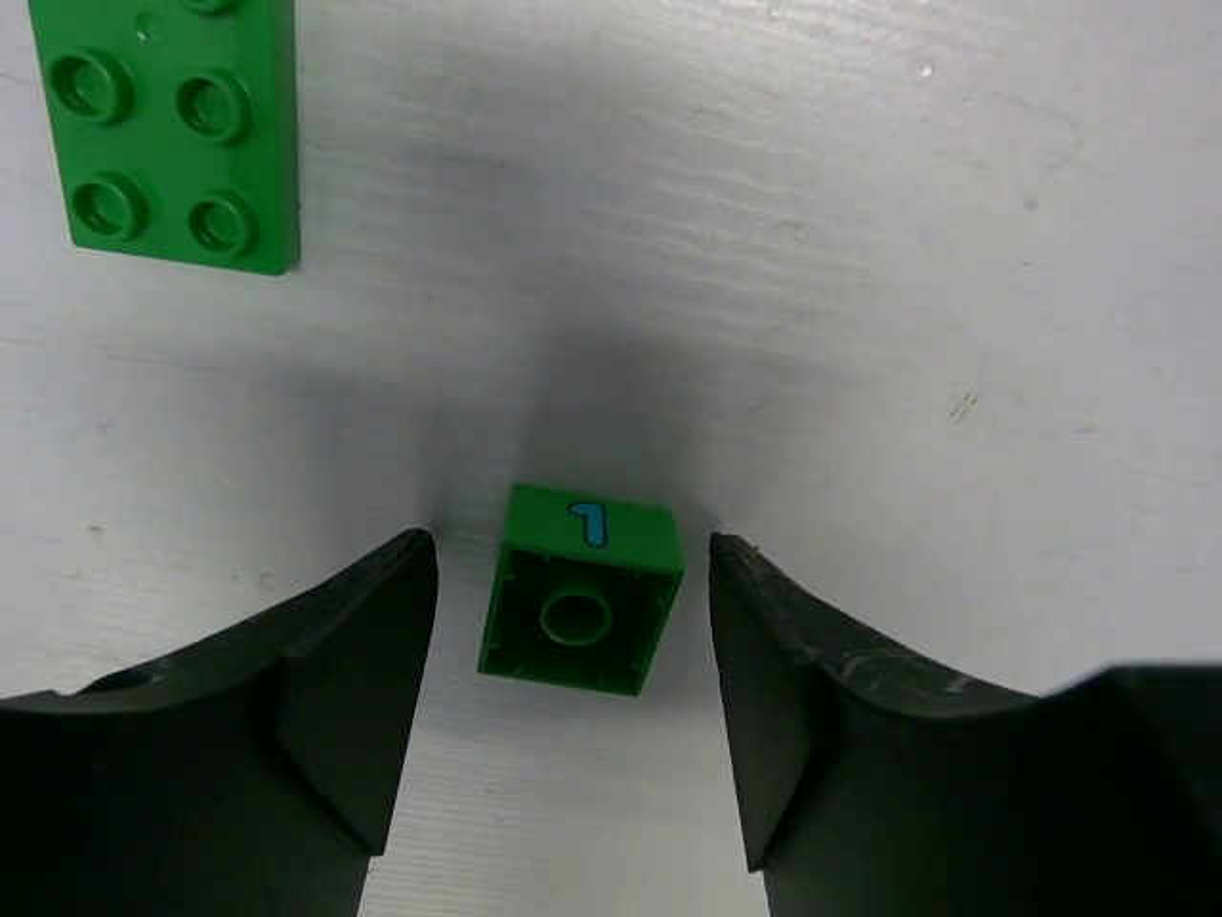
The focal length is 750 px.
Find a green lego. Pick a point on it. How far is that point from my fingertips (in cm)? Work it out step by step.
Where the fingertips would meet: at (569, 550), depth ≈ 14.9 cm
Green lego: at (172, 94), depth ≈ 10.2 cm
Ahead = object depth - fingertip depth = 10.2 - 14.9 = -4.7 cm
Right of the fingertips ≈ -5.3 cm
Down from the fingertips ≈ -6.8 cm
Total distance = √(ahead² + right² + down²) = √((-4.7)² + (-5.3)² + (-6.8)²) = 9.8 cm
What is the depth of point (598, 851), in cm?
20.6
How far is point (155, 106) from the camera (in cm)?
10.3
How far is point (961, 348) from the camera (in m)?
0.13
